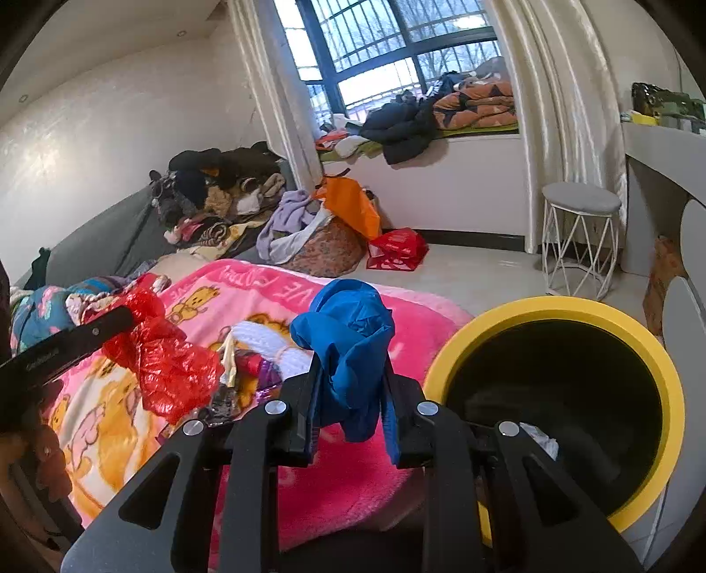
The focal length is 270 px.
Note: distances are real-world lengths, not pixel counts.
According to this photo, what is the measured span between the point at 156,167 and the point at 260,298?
7.423ft

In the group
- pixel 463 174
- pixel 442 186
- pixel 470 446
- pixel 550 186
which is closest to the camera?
pixel 470 446

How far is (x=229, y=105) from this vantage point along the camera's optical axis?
6.640 feet

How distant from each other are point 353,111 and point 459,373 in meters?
2.634

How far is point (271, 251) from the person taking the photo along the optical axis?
60.33 inches

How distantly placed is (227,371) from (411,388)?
0.279 meters

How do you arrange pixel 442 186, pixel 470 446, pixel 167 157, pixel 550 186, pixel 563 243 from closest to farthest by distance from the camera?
1. pixel 470 446
2. pixel 550 186
3. pixel 563 243
4. pixel 442 186
5. pixel 167 157

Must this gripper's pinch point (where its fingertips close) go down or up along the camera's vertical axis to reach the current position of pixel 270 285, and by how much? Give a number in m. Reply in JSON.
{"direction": "up", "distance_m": 0.043}

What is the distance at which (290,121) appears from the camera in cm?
157.6

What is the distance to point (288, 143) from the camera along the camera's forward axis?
1643 mm

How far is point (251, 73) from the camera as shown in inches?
56.27

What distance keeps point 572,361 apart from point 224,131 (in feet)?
9.686

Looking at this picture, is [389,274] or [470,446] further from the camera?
[389,274]

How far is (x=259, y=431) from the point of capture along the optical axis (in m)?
0.067

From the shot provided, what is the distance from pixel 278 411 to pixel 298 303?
373 millimetres

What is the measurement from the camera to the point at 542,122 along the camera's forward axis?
0.743 m

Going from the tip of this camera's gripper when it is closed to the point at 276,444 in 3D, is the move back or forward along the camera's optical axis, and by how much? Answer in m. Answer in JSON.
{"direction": "back", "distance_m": 0.062}

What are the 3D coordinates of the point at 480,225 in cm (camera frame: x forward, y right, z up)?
(136.9, 72.2, 35.8)

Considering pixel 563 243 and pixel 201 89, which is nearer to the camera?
pixel 563 243

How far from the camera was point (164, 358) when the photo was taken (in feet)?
0.470

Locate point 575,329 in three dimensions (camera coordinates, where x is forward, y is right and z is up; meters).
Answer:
(0.227, 0.255, -0.045)

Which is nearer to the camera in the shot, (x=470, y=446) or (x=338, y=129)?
(x=470, y=446)

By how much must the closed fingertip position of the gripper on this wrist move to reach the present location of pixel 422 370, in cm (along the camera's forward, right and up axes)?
(14.0, 7.4, -4.8)

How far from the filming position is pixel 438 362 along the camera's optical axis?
0.774 feet

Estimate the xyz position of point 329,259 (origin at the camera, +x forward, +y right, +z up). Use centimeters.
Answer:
(153.8, -12.3, 17.1)

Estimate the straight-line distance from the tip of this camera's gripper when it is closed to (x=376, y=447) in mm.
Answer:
135

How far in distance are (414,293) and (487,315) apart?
137mm
